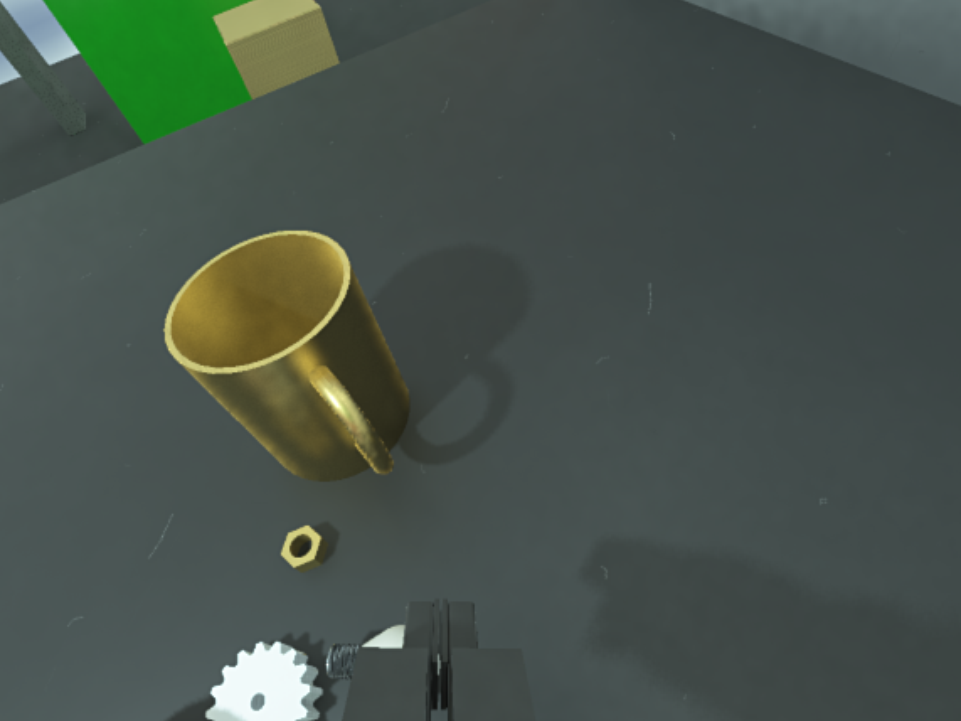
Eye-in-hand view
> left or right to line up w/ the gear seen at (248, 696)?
Left.
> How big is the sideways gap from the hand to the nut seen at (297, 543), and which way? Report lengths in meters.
0.077 meters to the left.
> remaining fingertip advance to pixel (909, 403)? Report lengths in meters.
0.102 meters.
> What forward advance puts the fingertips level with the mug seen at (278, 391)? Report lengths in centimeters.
7.6 centimeters.
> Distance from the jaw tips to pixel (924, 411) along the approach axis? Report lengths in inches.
3.8 inches.
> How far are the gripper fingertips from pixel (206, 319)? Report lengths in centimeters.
19.2 centimeters.
